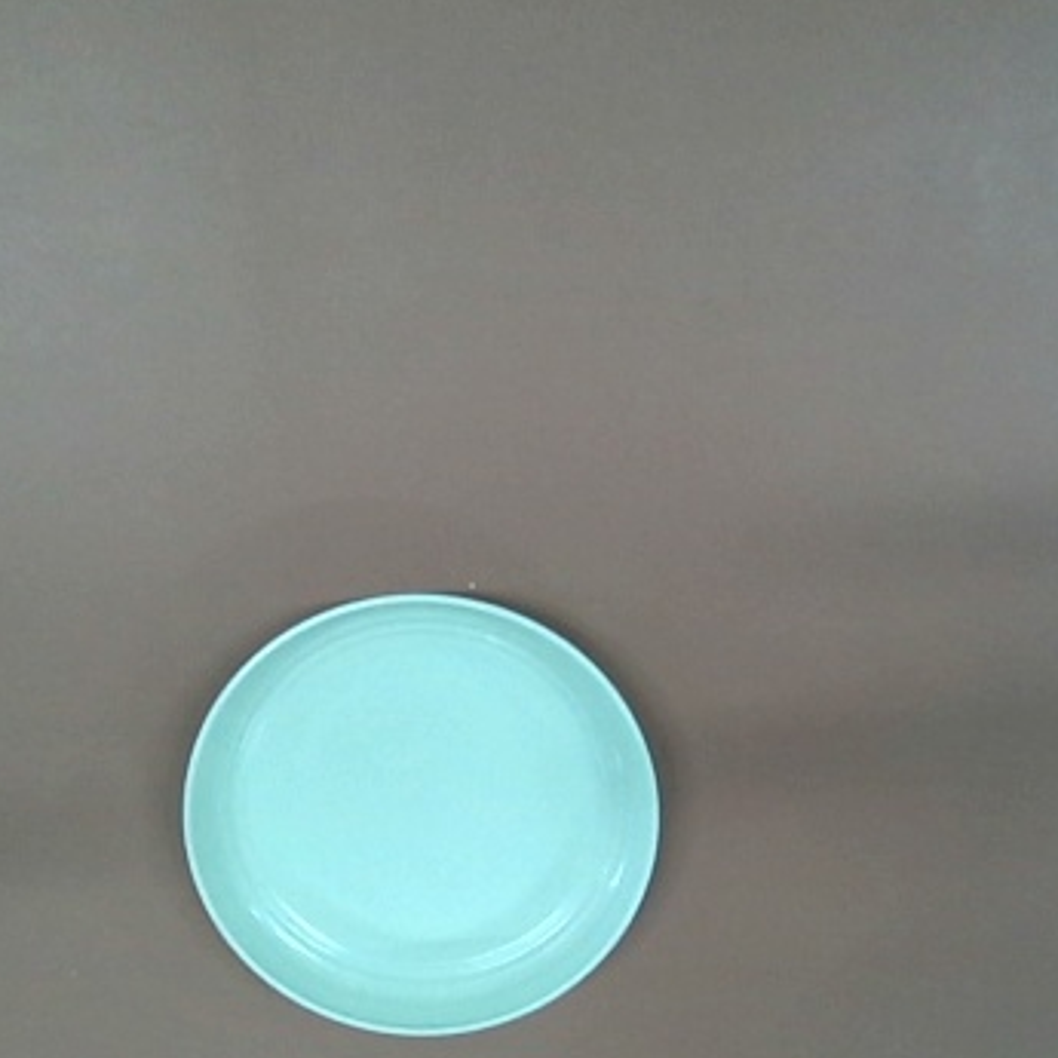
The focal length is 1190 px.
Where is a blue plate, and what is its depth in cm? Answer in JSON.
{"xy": [421, 780], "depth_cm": 50.4}
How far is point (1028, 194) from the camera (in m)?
0.454
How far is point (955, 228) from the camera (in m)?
0.457
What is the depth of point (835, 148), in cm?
44.9
